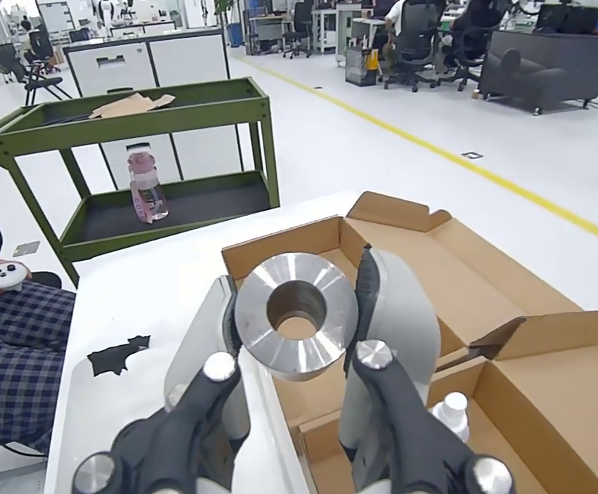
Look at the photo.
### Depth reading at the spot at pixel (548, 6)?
9.3 ft.

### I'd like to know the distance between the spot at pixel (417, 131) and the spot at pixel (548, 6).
5.2 ft.

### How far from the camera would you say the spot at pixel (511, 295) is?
1.7 ft.

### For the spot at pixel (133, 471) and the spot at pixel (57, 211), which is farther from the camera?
The spot at pixel (57, 211).

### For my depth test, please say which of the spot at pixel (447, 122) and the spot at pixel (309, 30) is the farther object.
The spot at pixel (309, 30).

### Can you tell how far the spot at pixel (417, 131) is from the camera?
9.4 ft.

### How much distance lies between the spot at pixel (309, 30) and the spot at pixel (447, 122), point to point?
12.1 ft.

